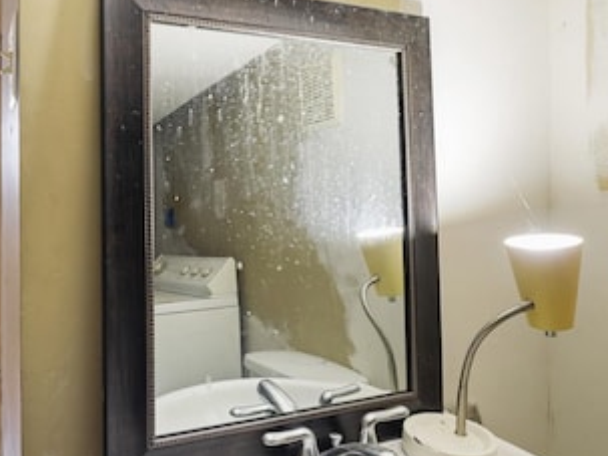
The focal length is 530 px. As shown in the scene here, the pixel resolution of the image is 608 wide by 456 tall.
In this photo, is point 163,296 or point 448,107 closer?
point 163,296

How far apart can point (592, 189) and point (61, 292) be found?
3.80 ft

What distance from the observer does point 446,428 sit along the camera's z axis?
1.09 metres

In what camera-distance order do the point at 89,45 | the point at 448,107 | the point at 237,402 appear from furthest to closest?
1. the point at 448,107
2. the point at 237,402
3. the point at 89,45

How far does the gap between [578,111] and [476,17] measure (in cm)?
31

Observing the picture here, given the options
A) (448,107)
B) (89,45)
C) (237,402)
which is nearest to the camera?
(89,45)

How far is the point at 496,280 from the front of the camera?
1.33 meters

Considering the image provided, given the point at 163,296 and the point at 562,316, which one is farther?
the point at 562,316

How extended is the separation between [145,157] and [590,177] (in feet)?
3.32

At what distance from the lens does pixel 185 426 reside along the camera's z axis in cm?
89

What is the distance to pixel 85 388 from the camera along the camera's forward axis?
2.74 ft

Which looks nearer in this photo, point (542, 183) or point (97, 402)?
point (97, 402)

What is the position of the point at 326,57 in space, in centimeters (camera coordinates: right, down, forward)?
(4, -34, 104)

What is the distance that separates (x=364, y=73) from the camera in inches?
43.3

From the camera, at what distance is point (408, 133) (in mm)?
1143

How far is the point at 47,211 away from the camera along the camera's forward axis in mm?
782

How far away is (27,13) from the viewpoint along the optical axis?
74 centimetres

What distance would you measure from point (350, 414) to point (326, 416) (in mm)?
54

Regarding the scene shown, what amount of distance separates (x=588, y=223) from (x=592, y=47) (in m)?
0.39

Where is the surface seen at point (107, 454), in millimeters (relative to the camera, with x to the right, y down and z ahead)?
(-308, 347, 805)

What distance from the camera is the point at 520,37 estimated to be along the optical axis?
1.33m

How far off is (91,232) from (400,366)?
690 millimetres

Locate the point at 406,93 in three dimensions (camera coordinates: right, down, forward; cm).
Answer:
(20, -28, 114)
